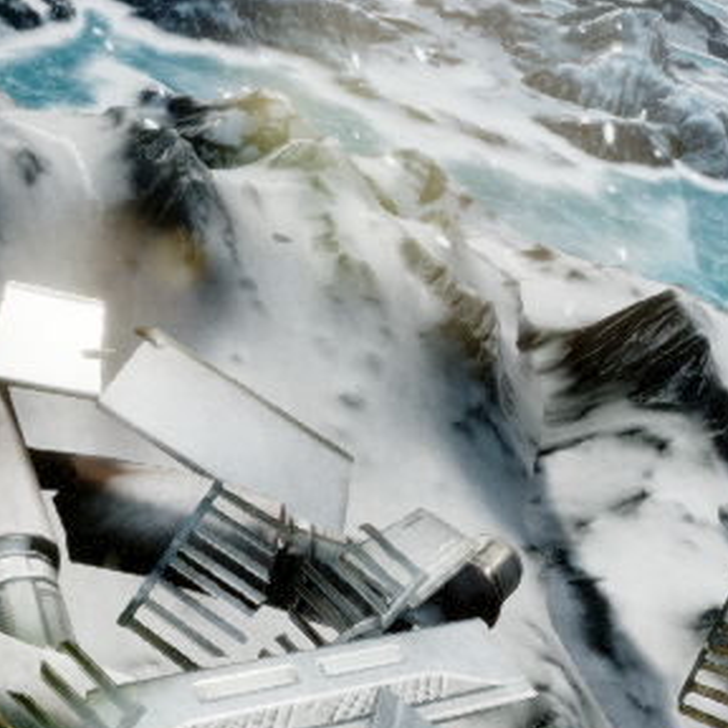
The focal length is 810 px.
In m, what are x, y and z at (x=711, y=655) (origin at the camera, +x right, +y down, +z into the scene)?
(0.97, 0.81, 2.74)

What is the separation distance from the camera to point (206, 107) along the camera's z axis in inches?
247

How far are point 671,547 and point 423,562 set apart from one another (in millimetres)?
1210

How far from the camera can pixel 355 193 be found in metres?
4.50

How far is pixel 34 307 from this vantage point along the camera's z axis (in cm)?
244

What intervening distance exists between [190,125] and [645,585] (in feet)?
15.2

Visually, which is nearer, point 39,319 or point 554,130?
point 39,319

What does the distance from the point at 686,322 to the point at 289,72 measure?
6.16 meters

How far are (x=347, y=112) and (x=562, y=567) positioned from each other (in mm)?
6423

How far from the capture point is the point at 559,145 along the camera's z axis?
988cm

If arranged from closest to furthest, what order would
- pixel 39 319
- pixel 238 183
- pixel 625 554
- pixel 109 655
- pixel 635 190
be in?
pixel 109 655
pixel 39 319
pixel 625 554
pixel 238 183
pixel 635 190

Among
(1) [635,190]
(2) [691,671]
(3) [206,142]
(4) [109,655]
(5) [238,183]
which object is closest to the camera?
(4) [109,655]

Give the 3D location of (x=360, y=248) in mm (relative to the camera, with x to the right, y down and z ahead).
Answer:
(-33, -576, 3977)

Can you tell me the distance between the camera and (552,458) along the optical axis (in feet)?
11.9

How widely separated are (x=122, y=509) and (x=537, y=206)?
7105mm

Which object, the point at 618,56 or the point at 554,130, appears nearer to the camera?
the point at 554,130

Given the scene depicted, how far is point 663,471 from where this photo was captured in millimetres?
3444

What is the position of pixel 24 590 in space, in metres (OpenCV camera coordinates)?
(-0.73, 0.48, 1.72)

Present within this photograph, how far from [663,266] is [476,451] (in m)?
5.93

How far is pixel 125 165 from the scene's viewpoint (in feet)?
11.7

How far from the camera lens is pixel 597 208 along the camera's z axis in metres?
8.89

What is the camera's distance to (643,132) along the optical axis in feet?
33.8
